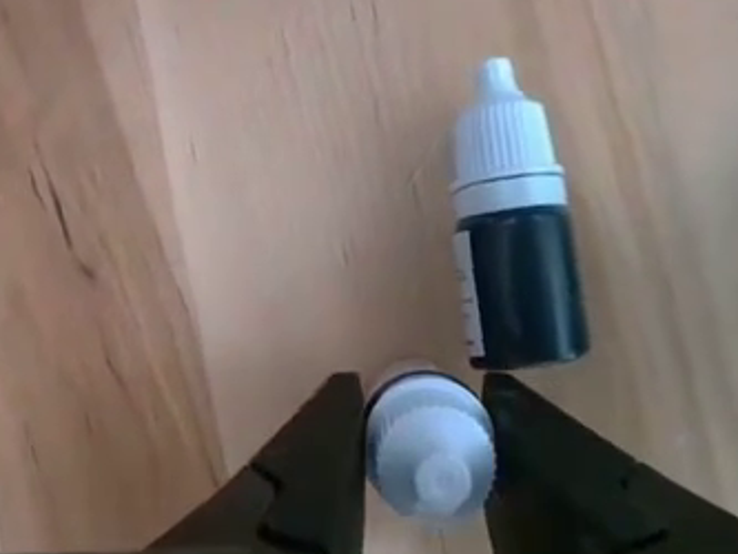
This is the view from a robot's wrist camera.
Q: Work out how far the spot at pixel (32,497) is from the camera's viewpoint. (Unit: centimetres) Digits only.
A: 12.6
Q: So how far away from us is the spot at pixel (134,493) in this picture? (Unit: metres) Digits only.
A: 0.125
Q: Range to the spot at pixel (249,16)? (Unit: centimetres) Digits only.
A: 12.7
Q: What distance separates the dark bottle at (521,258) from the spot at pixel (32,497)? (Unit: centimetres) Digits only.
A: 9.5
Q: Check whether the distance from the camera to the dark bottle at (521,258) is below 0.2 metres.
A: yes
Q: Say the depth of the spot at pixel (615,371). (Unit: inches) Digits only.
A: 4.8
